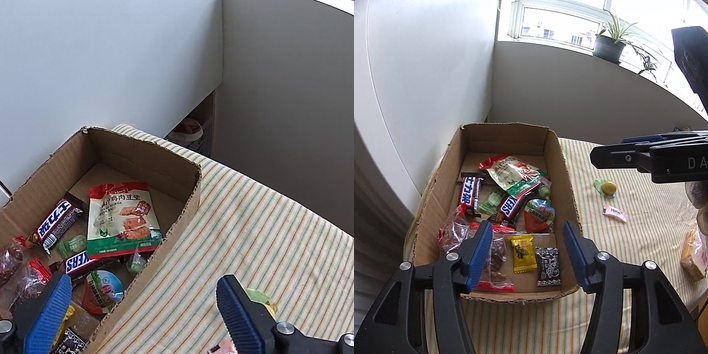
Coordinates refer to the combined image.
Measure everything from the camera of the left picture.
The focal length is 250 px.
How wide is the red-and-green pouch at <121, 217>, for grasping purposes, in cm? Close to 7.5cm.
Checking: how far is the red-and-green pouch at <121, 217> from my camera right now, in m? Around 0.264m.
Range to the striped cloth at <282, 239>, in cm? That's 24.3cm.
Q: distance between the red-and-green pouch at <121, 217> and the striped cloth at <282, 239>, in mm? About 180mm, straight-line.
